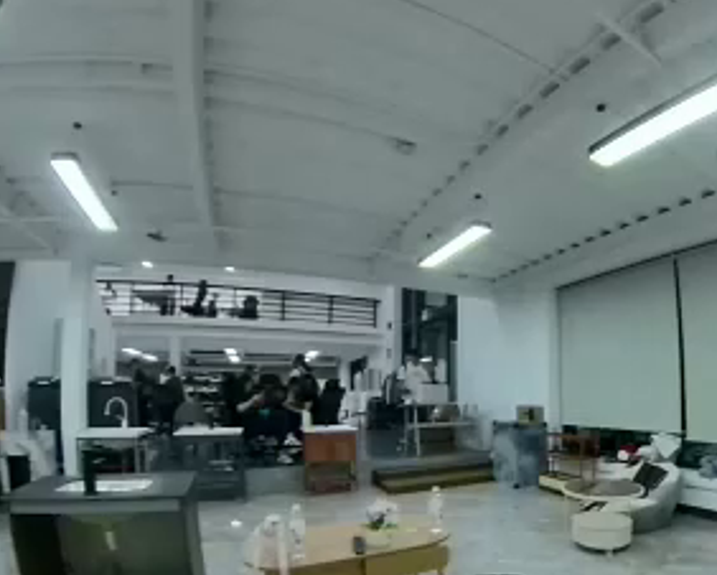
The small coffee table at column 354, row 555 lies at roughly 1.40 meters from the camera.
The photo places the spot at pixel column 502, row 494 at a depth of 3.62 meters.
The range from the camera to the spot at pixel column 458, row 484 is 4.21 meters.
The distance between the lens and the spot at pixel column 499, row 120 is 2.41 meters.
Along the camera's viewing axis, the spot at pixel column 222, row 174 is 3.35 meters out.
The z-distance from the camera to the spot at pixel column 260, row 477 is 4.32 meters.
